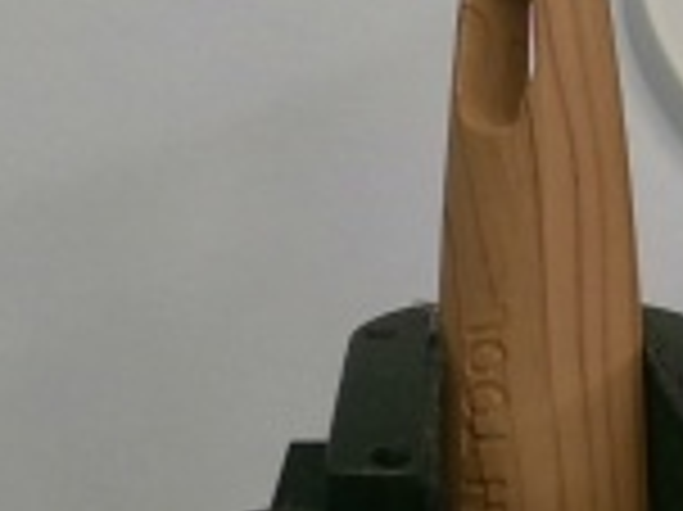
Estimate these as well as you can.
measured depth of the wooden utensil handle located at (535, 354) = 3.4in
measured depth of the surface at (178, 241) = 8.8in
measured depth of the surface at (581, 65) = 3.6in
measured depth of the surface at (463, 223) = 3.6in
